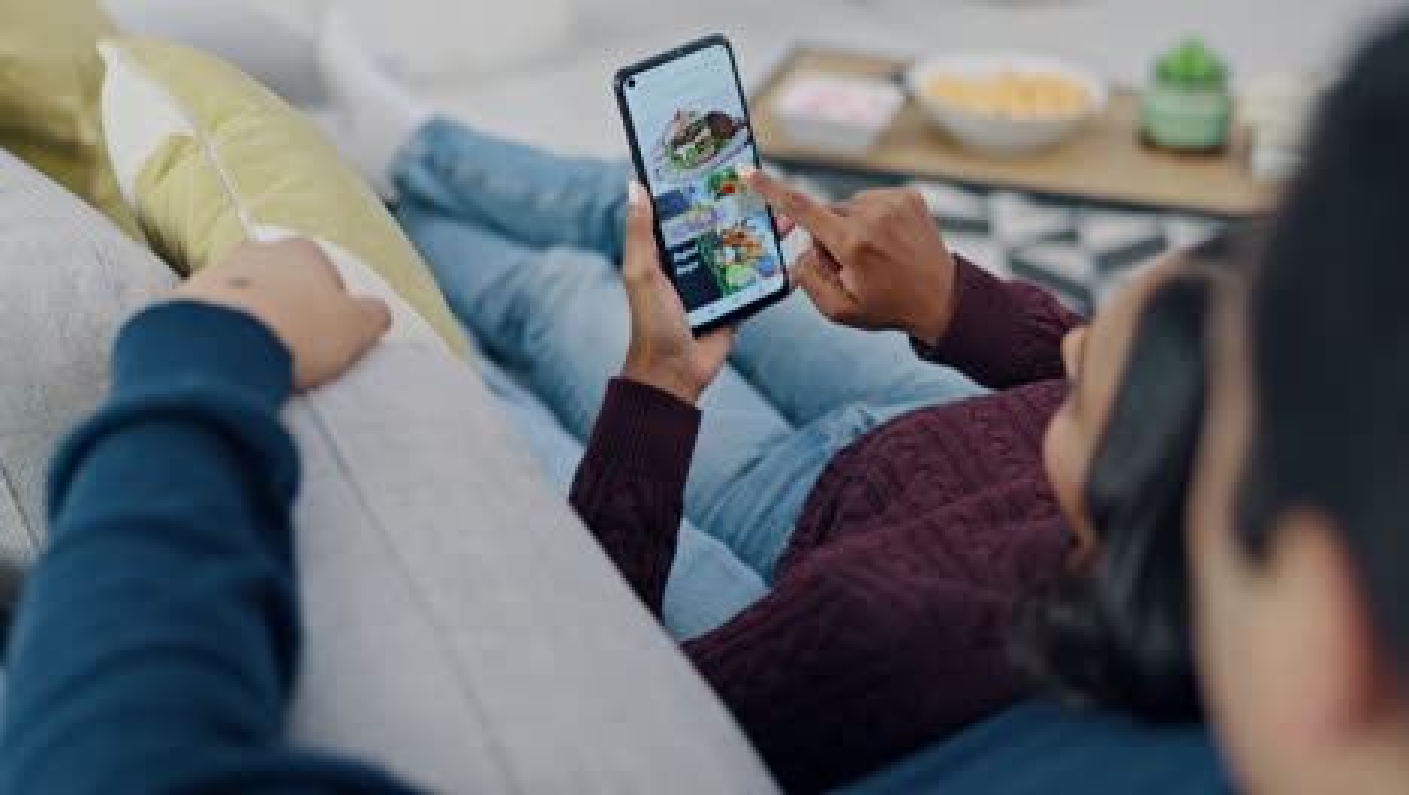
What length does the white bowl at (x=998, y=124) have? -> about 19 centimeters
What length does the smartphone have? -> about 18 centimeters
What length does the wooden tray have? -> about 52 centimeters
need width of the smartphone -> about 7 centimeters
